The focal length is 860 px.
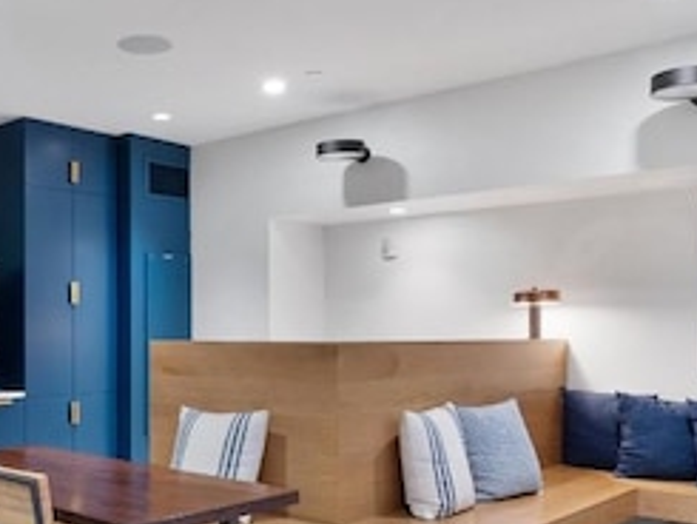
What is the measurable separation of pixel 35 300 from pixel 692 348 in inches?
162

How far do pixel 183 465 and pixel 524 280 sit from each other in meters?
3.04

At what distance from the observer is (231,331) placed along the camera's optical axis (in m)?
6.63

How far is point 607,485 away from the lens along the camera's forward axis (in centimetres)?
507

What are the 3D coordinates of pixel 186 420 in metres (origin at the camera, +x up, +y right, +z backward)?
(-0.76, -0.78, -4.05)

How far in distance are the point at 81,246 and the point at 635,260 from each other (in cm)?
365

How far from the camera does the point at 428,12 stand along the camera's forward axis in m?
4.40

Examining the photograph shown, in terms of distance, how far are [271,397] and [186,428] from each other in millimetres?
456

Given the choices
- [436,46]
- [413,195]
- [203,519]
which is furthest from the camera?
[413,195]

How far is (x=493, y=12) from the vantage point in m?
4.46

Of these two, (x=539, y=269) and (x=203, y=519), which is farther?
(x=539, y=269)

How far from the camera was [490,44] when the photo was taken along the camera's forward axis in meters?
4.90

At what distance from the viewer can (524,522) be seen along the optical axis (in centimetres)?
401

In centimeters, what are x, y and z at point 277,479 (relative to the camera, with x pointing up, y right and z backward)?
(-99, -33, -390)

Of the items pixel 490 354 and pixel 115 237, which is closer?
pixel 490 354

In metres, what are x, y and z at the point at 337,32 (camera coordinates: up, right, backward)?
(1.14, -0.10, -4.57)

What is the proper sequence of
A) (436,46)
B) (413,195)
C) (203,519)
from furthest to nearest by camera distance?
(413,195), (436,46), (203,519)

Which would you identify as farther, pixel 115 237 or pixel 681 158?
pixel 115 237

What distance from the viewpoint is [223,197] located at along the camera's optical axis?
6.74 m

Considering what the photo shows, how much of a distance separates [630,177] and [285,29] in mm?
2055

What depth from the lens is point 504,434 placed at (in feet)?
15.3

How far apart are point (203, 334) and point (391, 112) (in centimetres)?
225

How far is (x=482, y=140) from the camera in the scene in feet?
18.2
